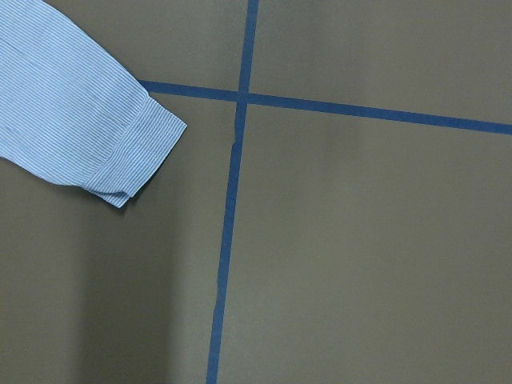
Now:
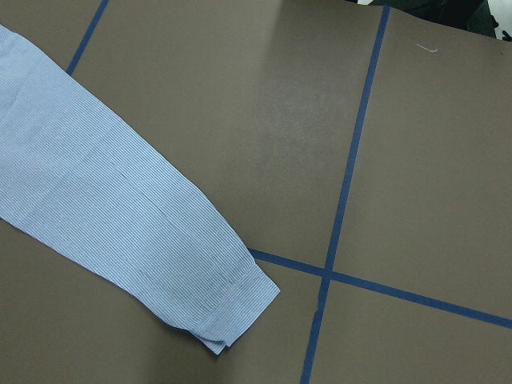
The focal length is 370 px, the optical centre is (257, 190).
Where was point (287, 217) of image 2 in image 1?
[183, 32]
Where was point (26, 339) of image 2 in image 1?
out of view
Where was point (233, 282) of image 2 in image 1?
[126, 124]
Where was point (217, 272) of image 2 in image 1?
[103, 114]
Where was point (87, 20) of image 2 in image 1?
out of view
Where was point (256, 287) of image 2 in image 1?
[156, 126]
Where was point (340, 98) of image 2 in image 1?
out of view
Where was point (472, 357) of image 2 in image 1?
[418, 166]
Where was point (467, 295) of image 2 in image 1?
[412, 98]
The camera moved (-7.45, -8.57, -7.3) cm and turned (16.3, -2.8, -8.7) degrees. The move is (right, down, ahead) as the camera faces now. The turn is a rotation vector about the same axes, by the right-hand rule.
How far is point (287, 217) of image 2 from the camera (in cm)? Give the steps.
In image 1: (183, 32)
Lens distortion: small
Corrected for the turn = (183, 32) rotated by (-16.3, 2.8, 8.7) degrees = (222, 139)
Parallax in y = 139 - 217 = -78 px
Pixels from centre = 139 - 190 = -51 px
Depth = (focal length * move down - pixels from centre * move ahead) / parallax = (370 * (-8.57) - (-51) * (-7.3)) / (-78) = (-3170.9 - 372.3) / (-78) = -3543.2 / (-78) = 45.4 cm
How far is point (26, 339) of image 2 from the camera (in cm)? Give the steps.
In image 1: out of view, so can't triangulate
Estimated depth ≈ 40.8 cm
